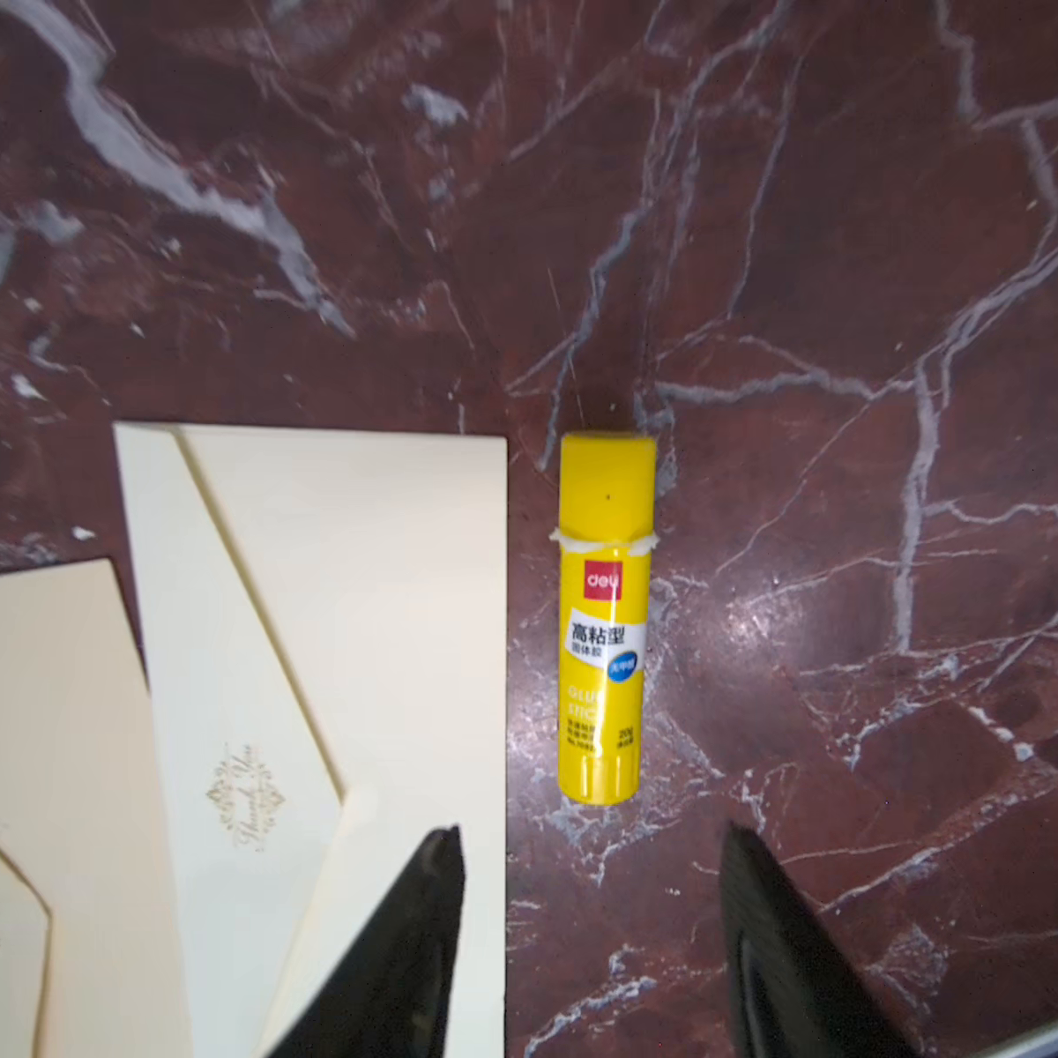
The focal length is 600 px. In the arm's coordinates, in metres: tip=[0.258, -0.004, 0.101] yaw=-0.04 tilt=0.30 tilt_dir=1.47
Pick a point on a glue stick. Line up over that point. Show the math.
Glue stick: at (602, 624)
Where the gripper would land: (587, 673)
Gap right in the image ≈ 0.004 m
Gap up in the image ≈ 0.013 m
Image right, in the arm's axes = (cos(yaw), sin(yaw)) = (cos(-0.04), sin(-0.04)) = (0.999, -0.040)
Image up, in the arm's axes = (-sin(yaw), cos(yaw)) = (0.040, 0.999)
Move = gap right × image right + gap up × image up = 0.004 × (0.999, -0.040) + 0.013 × (0.040, 0.999) = (0.005, 0.013) m
New position = tip + move = (0.258, -0.004) + (0.005, 0.013) = (0.263, 0.009) m
Length of the move = √(0.005² + 0.013²) = 0.014 m
Already lined up (within 0.02 m)? 0.014 < 0.02, so yes
